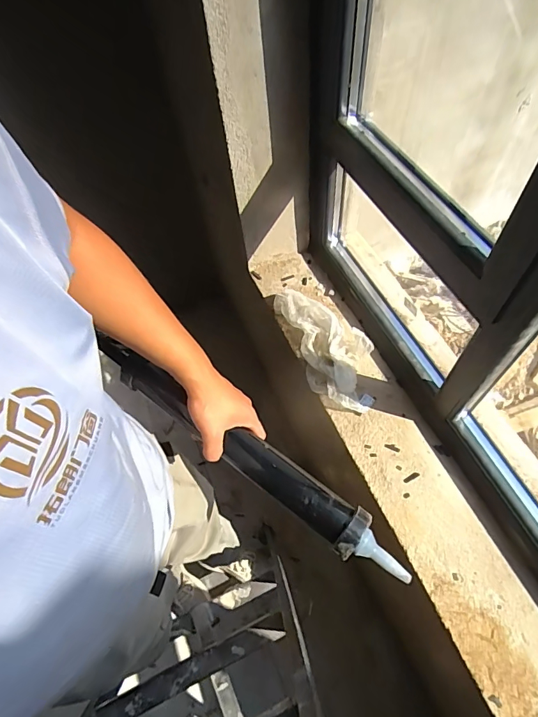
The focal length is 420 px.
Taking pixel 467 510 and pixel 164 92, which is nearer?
pixel 467 510

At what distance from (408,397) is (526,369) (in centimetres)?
99.2

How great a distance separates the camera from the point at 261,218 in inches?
45.88

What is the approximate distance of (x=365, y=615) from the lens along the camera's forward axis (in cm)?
139.8

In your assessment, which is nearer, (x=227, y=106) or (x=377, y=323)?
(x=227, y=106)

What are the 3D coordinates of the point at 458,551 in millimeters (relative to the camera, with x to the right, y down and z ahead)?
(392, 399, 866)

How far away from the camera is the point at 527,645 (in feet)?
2.546

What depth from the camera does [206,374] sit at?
538mm

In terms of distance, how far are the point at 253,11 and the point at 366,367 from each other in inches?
31.28

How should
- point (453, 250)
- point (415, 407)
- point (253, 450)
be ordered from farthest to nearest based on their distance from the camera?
point (415, 407)
point (453, 250)
point (253, 450)

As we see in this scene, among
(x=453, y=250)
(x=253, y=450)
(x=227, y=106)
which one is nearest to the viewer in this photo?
(x=253, y=450)

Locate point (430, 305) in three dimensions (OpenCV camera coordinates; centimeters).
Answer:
(82.5, -27.2, 213.2)

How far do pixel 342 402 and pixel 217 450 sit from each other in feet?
1.766

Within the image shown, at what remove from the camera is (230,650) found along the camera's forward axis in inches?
29.21

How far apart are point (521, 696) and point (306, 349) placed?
79.8 cm

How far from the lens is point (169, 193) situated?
5.334ft

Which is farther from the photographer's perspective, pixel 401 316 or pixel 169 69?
pixel 401 316

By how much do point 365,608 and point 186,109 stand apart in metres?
1.587

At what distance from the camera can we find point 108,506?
11.90 inches

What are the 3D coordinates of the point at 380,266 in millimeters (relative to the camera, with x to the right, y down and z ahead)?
(336, -279, 1263)

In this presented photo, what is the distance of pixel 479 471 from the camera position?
92.3cm

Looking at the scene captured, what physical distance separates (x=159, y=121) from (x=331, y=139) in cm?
53.6

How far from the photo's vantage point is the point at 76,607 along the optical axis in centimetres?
29.8
